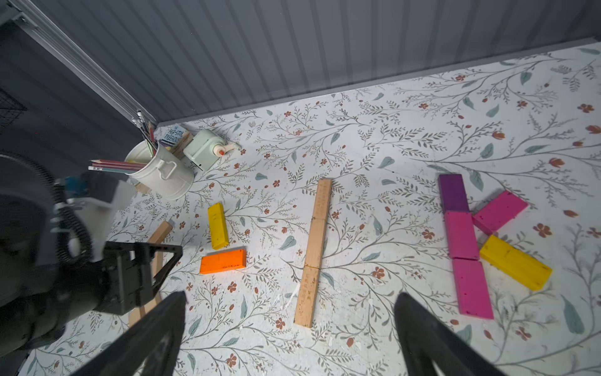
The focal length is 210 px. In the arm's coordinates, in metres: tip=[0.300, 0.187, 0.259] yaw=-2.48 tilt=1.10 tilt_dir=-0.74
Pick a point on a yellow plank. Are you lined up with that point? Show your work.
Yellow plank: at (516, 262)
Where the gripper would land, going straight down: (350, 330)
Offset right in the image ≈ 0.208 m
Offset up in the image ≈ 0.064 m
Image right, in the arm's axes = (cos(yaw), sin(yaw)) = (cos(-2.48), sin(-2.48)) = (-0.789, -0.614)
Image up, in the arm's axes = (-sin(yaw), cos(yaw)) = (0.614, -0.789)
Move = offset right × image right + offset up × image up = 0.208 × (-0.789, -0.614) + 0.064 × (0.614, -0.789) = (-0.125, -0.178) m
Target = tip + move = (0.300, 0.187) + (-0.125, -0.178) = (0.175, 0.009) m
Length of the move = √((-0.125)² + (-0.178)²) = 0.218 m
Lined up (within 0.02 m)? 0.218 ≥ 0.02, so no
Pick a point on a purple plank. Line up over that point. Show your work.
Purple plank: at (452, 192)
Where the gripper would land, going straight down: (350, 330)
Offset right in the image ≈ 0.177 m
Offset up in the image ≈ 0.161 m
Image right, in the arm's axes = (cos(yaw), sin(yaw)) = (cos(-2.48), sin(-2.48)) = (-0.789, -0.614)
Image up, in the arm's axes = (-sin(yaw), cos(yaw)) = (0.614, -0.789)
Move = offset right × image right + offset up × image up = 0.177 × (-0.789, -0.614) + 0.161 × (0.614, -0.789) = (-0.041, -0.236) m
Target = tip + move = (0.300, 0.187) + (-0.041, -0.236) = (0.259, -0.049) m
Length of the move = √((-0.041)² + (-0.236)²) = 0.240 m
Lined up before the move (within 0.02 m)? 0.240 ≥ 0.02, so no
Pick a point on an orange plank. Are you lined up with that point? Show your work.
Orange plank: at (222, 261)
Where the gripper would land, going straight down: (350, 330)
Offset right in the image ≈ -0.216 m
Offset up in the image ≈ 0.102 m
Image right, in the arm's axes = (cos(yaw), sin(yaw)) = (cos(-2.48), sin(-2.48)) = (-0.789, -0.614)
Image up, in the arm's axes = (-sin(yaw), cos(yaw)) = (0.614, -0.789)
Move = offset right × image right + offset up × image up = -0.216 × (-0.789, -0.614) + 0.102 × (0.614, -0.789) = (0.233, 0.052) m
Target = tip + move = (0.300, 0.187) + (0.233, 0.052) = (0.533, 0.239) m
Length of the move = √(0.233² + 0.052²) = 0.239 m
Lined up (within 0.02 m)? 0.239 ≥ 0.02, so no
